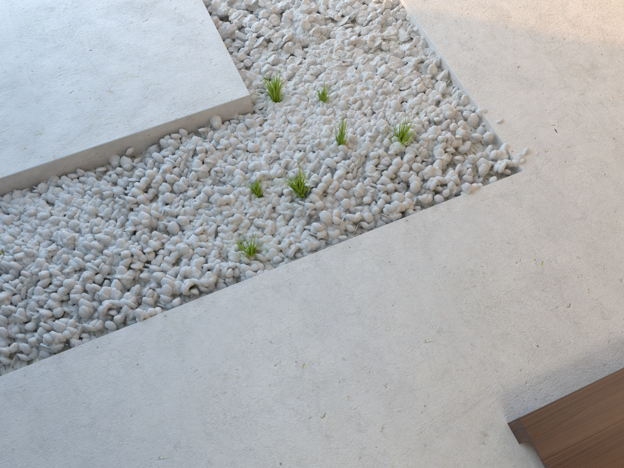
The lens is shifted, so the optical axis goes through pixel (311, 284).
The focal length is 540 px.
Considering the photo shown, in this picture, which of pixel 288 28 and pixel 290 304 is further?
pixel 288 28

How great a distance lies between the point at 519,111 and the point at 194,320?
1510 mm

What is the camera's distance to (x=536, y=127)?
212 centimetres

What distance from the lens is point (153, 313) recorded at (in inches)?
71.1

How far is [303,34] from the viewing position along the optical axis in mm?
2332

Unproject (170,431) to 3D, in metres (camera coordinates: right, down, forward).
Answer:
(-0.43, 0.45, 1.66)

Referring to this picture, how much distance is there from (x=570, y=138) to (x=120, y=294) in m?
1.79

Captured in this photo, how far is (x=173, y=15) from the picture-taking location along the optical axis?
2.27 metres

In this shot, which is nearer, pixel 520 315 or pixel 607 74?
pixel 520 315

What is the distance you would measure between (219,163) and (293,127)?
12.8 inches

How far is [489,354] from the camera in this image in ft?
5.77

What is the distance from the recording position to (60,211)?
1.98 metres

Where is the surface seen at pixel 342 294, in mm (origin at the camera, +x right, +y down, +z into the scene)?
(103, 31, 1840)

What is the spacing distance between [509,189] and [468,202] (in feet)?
0.55

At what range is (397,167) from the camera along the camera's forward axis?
2.03 m

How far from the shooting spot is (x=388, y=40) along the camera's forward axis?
7.78ft

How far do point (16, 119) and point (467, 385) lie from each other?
1.91 metres

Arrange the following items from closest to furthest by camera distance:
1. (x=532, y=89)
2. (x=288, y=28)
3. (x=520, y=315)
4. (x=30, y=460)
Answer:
(x=30, y=460) → (x=520, y=315) → (x=532, y=89) → (x=288, y=28)

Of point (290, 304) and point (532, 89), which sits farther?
point (532, 89)

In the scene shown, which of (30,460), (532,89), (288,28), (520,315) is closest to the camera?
(30,460)

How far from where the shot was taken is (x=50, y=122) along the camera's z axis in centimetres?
205

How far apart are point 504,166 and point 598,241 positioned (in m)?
0.43

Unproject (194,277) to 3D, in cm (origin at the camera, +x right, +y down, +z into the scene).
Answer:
(-41, -3, 188)
